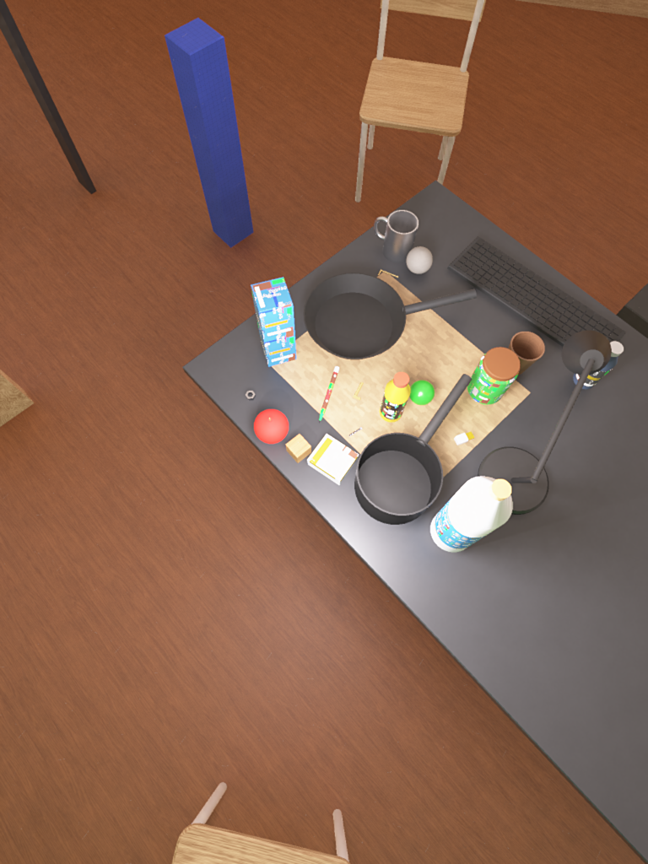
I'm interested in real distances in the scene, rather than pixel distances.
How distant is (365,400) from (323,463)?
19.1 cm

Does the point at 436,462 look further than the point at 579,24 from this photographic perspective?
No

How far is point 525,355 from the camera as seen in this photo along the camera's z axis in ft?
3.97

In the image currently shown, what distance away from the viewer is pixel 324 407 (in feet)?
3.83

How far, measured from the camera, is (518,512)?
107.8 centimetres

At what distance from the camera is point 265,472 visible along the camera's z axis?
210.5 cm

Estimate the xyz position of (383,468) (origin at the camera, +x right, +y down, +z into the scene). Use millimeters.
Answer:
(127, 79, 1121)

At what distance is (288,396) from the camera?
3.895ft

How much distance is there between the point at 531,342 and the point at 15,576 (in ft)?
6.33

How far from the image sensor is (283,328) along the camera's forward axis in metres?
1.09

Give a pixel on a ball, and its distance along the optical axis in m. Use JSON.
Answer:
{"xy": [422, 392], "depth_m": 1.136}

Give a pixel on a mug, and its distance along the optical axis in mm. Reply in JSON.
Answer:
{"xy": [395, 240], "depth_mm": 1267}

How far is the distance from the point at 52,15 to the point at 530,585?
13.501ft

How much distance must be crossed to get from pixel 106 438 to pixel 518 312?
1657 millimetres

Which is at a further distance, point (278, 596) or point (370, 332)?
point (278, 596)

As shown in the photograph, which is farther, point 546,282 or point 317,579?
point 317,579

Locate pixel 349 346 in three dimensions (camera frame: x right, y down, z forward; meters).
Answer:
(0.061, -0.202, 1.235)

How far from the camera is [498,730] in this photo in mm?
1773

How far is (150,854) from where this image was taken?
5.351 ft
